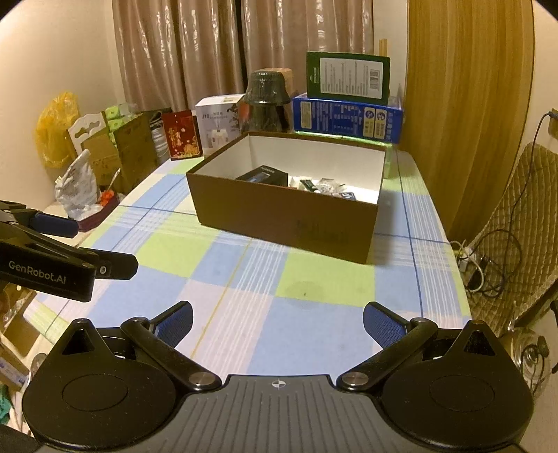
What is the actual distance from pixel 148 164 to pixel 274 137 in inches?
46.89

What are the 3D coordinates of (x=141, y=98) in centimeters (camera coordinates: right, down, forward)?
(-111.4, -116.5, 168.1)

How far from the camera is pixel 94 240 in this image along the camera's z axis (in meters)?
0.506

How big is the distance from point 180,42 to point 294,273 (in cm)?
181.8

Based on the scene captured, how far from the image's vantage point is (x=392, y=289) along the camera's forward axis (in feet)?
1.231

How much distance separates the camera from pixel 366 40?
111.3 cm

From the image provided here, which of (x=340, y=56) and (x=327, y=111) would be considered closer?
(x=340, y=56)

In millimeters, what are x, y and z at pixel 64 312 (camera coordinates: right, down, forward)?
(-391, 130, 346)

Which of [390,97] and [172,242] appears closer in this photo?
[172,242]

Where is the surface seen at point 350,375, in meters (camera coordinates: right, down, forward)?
(0.018, 0.034, 0.058)

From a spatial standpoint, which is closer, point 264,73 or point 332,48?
point 264,73

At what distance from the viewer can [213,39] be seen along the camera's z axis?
127.1 centimetres

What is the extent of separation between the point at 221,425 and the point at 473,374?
0.063 metres

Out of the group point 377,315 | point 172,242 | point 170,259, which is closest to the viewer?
point 377,315

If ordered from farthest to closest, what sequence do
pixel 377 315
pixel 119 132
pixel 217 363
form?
pixel 119 132 → pixel 217 363 → pixel 377 315

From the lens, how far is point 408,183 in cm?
61.6

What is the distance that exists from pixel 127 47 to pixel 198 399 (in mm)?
2341

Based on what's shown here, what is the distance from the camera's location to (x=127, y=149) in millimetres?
1207

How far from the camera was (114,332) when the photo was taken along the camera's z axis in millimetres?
77

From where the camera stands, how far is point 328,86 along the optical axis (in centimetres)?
55.2

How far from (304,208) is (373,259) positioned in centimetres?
15.1

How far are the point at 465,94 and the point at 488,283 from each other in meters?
0.641

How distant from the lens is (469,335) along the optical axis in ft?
0.214
